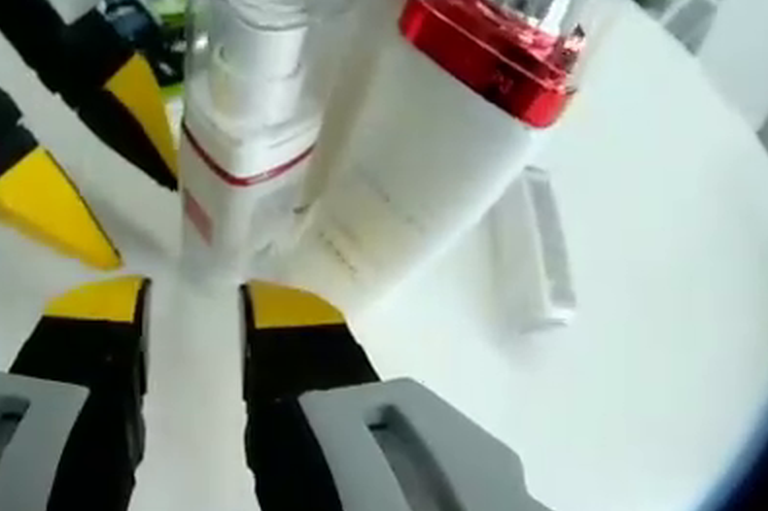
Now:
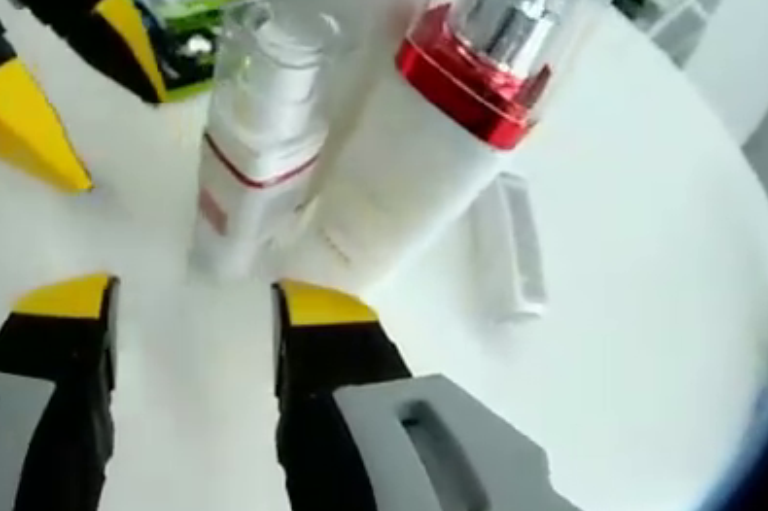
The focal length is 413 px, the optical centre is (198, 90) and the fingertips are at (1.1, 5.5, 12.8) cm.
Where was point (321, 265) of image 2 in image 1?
[324, 274]
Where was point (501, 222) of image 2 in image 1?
[525, 221]
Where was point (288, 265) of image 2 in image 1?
[289, 275]
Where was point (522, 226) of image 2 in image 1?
[547, 225]
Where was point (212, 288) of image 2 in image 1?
[206, 299]
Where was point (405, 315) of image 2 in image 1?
[416, 326]
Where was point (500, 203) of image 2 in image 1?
[524, 199]
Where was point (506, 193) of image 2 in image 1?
[530, 188]
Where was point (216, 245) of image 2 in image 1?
[204, 254]
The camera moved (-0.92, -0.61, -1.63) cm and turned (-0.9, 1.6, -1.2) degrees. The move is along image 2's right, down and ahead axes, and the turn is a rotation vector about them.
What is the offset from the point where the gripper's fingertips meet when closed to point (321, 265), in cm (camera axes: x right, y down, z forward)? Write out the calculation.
Match in image 1: (324, 274)
Lens distortion: significant, but it mostly cancels in the depth
Without the rotation = (324, 274) rotated by (0.9, -1.6, 1.2) degrees = (307, 267)
Parallax in x = 307 - 321 = -14 px
Pixels from centre = 307 - 198 = 109 px
Depth = (focal length × move right - pixels from centre × move ahead) / parallax = (413 × (-0.92) - 109 × (-1.63)) / (-14) = (-379.96 - (-177.67)) / (-14) = -202.29 / (-14) = 14.4 cm
Right of the camera ≈ 4.8 cm
Down from the camera ≈ 6.7 cm
From the fingertips = (right, down, depth) - fingertips = (4.8, 6.7, 14.4) - (1.1, 5.5, 12.8) = (3.7, 1.2, 1.6) cm
Between the fingers? no
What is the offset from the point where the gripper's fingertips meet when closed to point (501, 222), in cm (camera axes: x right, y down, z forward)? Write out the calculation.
Match in image 1: (525, 221)
Lens distortion: too large to triangulate
Depth by eye ≈ 16.5 cm
Right of the camera ≈ 15.9 cm
Down from the camera ≈ 6.9 cm
From the fingertips = (right, down, depth) - fingertips = (15.9, 6.9, 16.5) - (1.1, 5.5, 12.8) = (14.8, 1.4, 3.7) cm
Between the fingers? no
